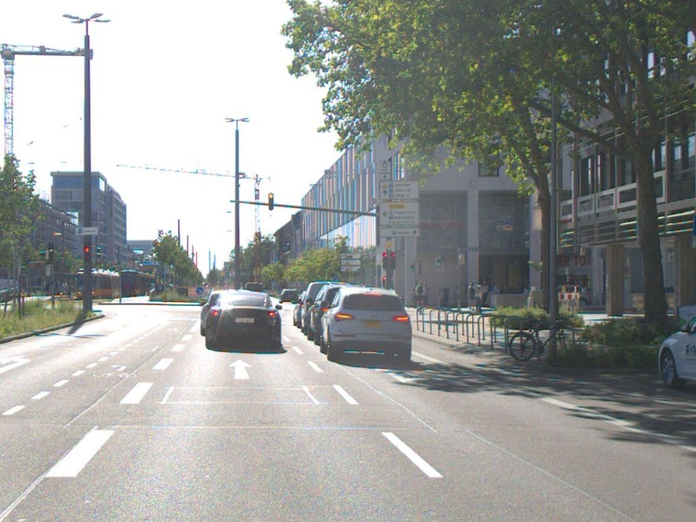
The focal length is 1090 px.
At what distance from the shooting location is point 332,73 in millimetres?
33812

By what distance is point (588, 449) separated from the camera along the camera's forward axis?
36.4ft

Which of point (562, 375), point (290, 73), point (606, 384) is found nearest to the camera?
point (606, 384)

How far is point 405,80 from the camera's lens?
34.3m

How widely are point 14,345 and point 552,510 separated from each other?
2133cm

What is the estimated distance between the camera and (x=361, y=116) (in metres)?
32.2

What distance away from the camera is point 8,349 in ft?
83.1

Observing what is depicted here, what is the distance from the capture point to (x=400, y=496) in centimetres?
818

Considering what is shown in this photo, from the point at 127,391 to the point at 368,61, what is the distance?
18003 millimetres

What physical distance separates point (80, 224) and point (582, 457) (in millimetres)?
46776

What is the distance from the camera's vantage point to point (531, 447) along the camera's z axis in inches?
438

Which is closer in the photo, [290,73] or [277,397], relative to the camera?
[277,397]

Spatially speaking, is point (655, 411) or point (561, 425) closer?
point (561, 425)

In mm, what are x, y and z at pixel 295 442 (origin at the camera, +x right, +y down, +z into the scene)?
(-528, 1749, 10984)

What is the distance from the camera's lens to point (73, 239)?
54.4 m

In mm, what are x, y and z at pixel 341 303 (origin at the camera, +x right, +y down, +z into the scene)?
(-144, 914, 24782)

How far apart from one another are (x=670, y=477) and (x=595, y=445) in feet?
7.06

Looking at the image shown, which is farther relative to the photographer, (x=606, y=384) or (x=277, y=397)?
(x=606, y=384)

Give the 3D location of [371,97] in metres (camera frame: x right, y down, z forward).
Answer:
(0.67, -4.59, 32.39)

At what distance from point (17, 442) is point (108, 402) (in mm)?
4287

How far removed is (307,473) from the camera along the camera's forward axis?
910 centimetres

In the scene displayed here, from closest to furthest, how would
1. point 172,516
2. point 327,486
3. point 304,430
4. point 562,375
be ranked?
point 172,516 → point 327,486 → point 304,430 → point 562,375

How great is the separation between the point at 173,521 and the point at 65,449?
10.7 ft
